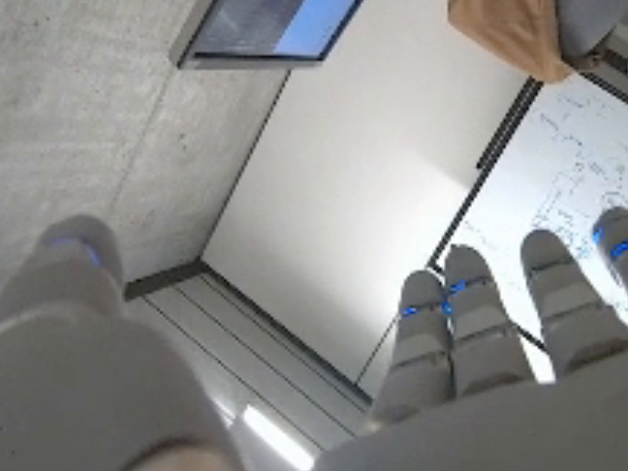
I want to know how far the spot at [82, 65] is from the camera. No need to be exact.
~170 centimeters
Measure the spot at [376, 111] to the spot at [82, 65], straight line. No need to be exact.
~122 centimeters
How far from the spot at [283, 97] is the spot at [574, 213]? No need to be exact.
~128 centimeters
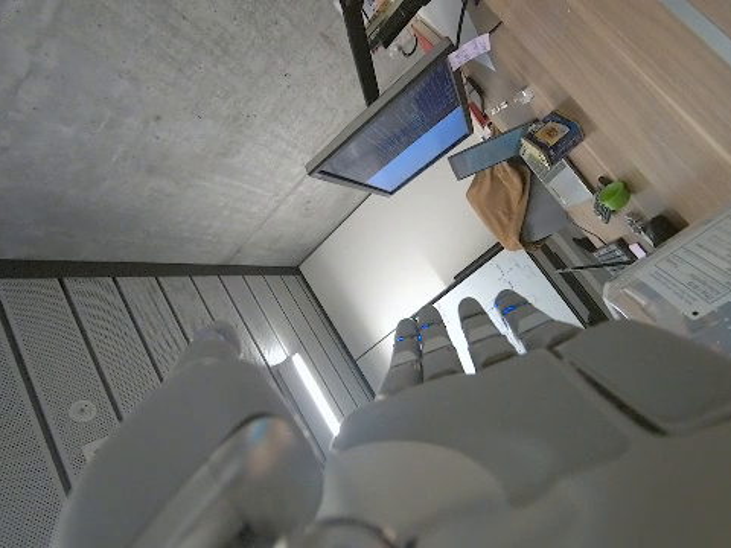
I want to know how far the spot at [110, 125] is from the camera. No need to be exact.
~112 centimeters
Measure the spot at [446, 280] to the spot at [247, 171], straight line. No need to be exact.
~145 centimeters
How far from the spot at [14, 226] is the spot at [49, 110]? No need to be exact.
~46 centimeters
